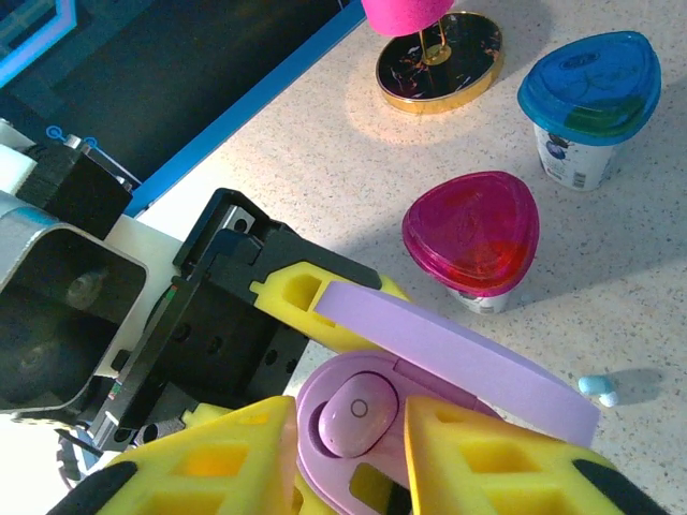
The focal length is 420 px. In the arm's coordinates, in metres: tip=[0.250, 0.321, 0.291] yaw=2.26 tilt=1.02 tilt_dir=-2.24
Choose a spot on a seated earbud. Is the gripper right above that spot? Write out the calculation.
Seated earbud: at (360, 412)
Going straight down, the gripper lands at: (358, 421)
Gap right in the picture ≈ 0.001 m
Gap up in the picture ≈ 0.002 m
Picture right, in the arm's axes = (cos(yaw), sin(yaw)) = (cos(2.26), sin(2.26)) = (-0.636, 0.772)
Picture up, in the arm's axes = (-sin(yaw), cos(yaw)) = (-0.772, -0.636)
Move = gap right × picture right + gap up × picture up = 0.001 × (-0.636, 0.772) + 0.002 × (-0.772, -0.636) = (-0.002, -0.001) m
Target = tip + move = (0.250, 0.321) + (-0.002, -0.001) = (0.248, 0.320) m
Length of the move = √((-0.002)² + (-0.001)²) = 0.002 m
Lined up (within 0.02 m)? 0.002 < 0.02, so yes
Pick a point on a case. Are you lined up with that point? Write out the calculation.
Case: at (323, 452)
Going straight down, the gripper lands at: (358, 421)
Gap right in the picture ≈ -0.011 m
Gap up in the picture ≈ -0.005 m
Picture right, in the arm's axes = (cos(yaw), sin(yaw)) = (cos(2.26), sin(2.26)) = (-0.636, 0.772)
Picture up, in the arm's axes = (-sin(yaw), cos(yaw)) = (-0.772, -0.636)
Move = gap right × picture right + gap up × picture up = -0.011 × (-0.636, 0.772) + (-0.005) × (-0.772, -0.636) = (0.011, -0.005) m
Target = tip + move = (0.250, 0.321) + (0.011, -0.005) = (0.261, 0.316) m
Length of the move = √(0.011² + (-0.005)²) = 0.012 m
Lined up (within 0.02 m)? 0.012 < 0.02, so yes
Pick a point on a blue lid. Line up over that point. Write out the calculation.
Blue lid: at (590, 90)
Going straight down, the gripper lands at: (358, 421)
Gap right in the picture ≈ 0.139 m
Gap up in the picture ≈ 0.254 m
Picture right, in the arm's axes = (cos(yaw), sin(yaw)) = (cos(2.26), sin(2.26)) = (-0.636, 0.772)
Picture up, in the arm's axes = (-sin(yaw), cos(yaw)) = (-0.772, -0.636)
Move = gap right × picture right + gap up × picture up = 0.139 × (-0.636, 0.772) + 0.254 × (-0.772, -0.636) = (-0.284, -0.054) m
Target = tip + move = (0.250, 0.321) + (-0.284, -0.054) = (-0.034, 0.267) m
Length of the move = √((-0.284)² + (-0.054)²) = 0.289 m
Lined up to begin with (within 0.02 m)? 0.289 ≥ 0.02, so no
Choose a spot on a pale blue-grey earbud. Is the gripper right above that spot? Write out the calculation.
Pale blue-grey earbud: at (598, 387)
Going straight down, the gripper lands at: (358, 421)
Gap right in the picture ≈ 0.103 m
Gap up in the picture ≈ 0.055 m
Picture right, in the arm's axes = (cos(yaw), sin(yaw)) = (cos(2.26), sin(2.26)) = (-0.636, 0.772)
Picture up, in the arm's axes = (-sin(yaw), cos(yaw)) = (-0.772, -0.636)
Move = gap right × picture right + gap up × picture up = 0.103 × (-0.636, 0.772) + 0.055 × (-0.772, -0.636) = (-0.108, 0.045) m
Target = tip + move = (0.250, 0.321) + (-0.108, 0.045) = (0.142, 0.366) m
Length of the move = √((-0.108)² + 0.045²) = 0.117 m
Lined up (within 0.02 m)? 0.117 ≥ 0.02, so no
